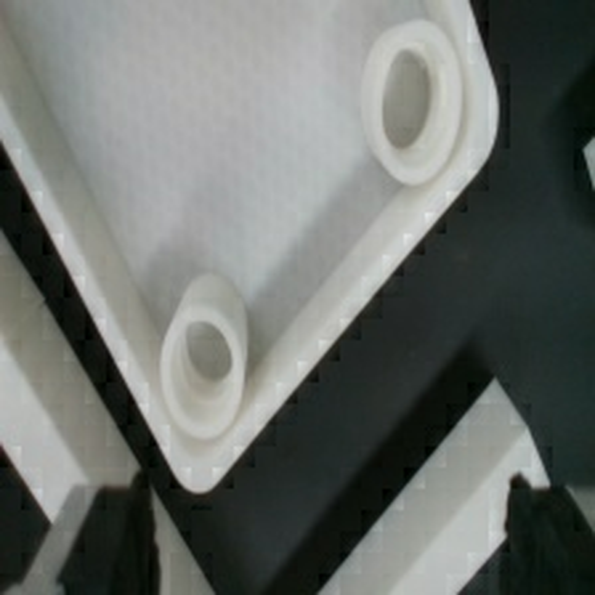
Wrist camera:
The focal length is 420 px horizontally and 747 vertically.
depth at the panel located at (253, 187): 0.185 metres
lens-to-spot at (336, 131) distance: 0.183 metres
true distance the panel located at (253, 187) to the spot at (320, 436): 0.077 metres
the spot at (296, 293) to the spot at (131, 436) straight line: 0.089 metres
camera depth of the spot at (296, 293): 0.194 metres
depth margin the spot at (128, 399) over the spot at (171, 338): 0.030 metres
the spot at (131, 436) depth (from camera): 0.202 metres
